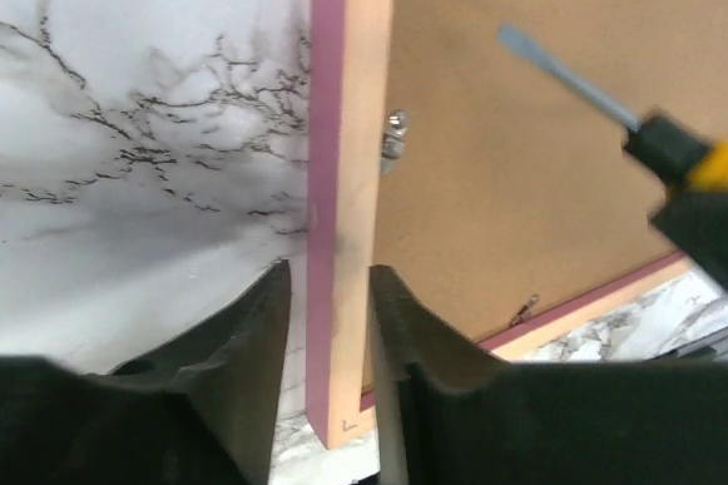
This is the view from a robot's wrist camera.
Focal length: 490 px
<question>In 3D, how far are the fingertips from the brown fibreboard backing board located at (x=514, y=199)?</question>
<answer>approx. 0.107 m</answer>
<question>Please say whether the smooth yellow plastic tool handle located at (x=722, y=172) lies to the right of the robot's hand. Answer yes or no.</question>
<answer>yes</answer>
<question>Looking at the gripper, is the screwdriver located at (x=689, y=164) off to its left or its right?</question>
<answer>right</answer>
